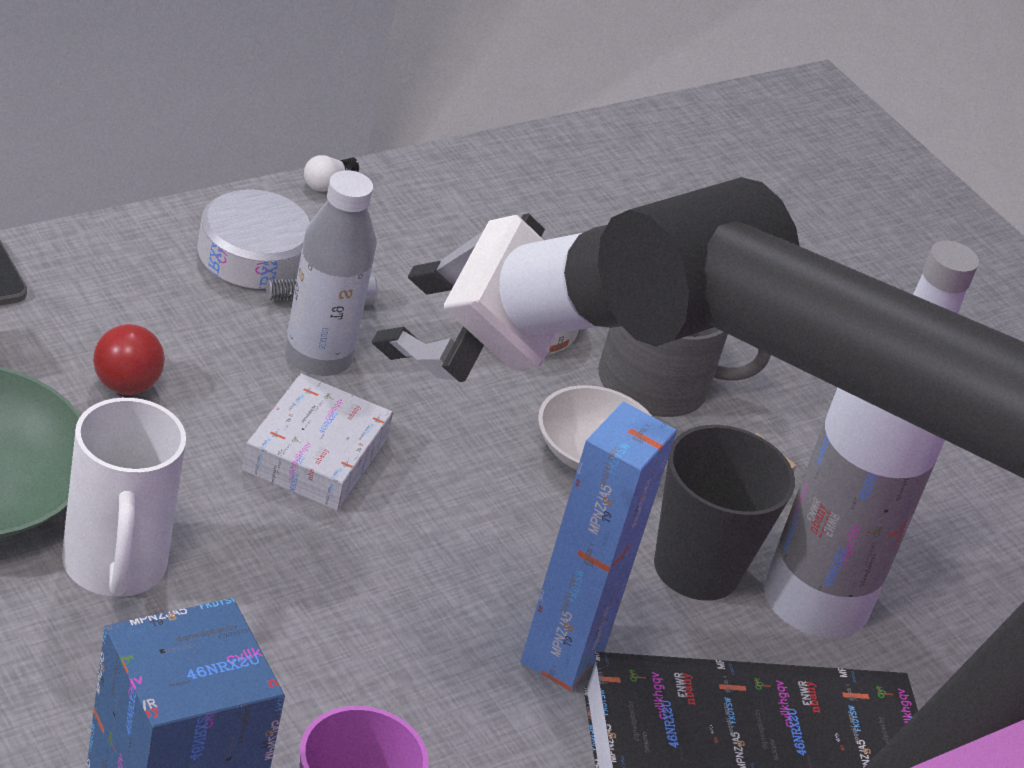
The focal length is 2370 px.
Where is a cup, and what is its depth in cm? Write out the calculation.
Location: (705, 531)
Edges: (664, 582), (753, 433)
Apparent size = sqrt((753 - 664)**2 + (582 - 433)**2) = 174 px
Actual size ~ 11.8 cm
Depth = focal length * actual size / apparent size = 2370 * 11.8 / 174 = 160.7 cm
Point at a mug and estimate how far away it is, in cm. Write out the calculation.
Location: (122, 501)
Edges: (107, 595), (135, 398)
Apparent size = sqrt((135 - 107)**2 + (595 - 398)**2) = 199 px
Actual size ~ 12.7 cm
Depth = focal length * actual size / apparent size = 2370 * 12.7 / 199 = 151.3 cm
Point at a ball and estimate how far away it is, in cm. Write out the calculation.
Location: (128, 359)
Edges: (104, 334), (153, 384)
Apparent size = sqrt((153 - 104)**2 + (384 - 334)**2) = 70 px
Actual size ~ 4.8 cm
Depth = focal length * actual size / apparent size = 2370 * 4.8 / 70 = 162.5 cm
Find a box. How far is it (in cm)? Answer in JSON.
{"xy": [597, 543], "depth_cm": 144.0}
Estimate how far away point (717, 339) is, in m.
1.710
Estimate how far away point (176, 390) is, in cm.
166.0
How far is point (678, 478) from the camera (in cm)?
155.0
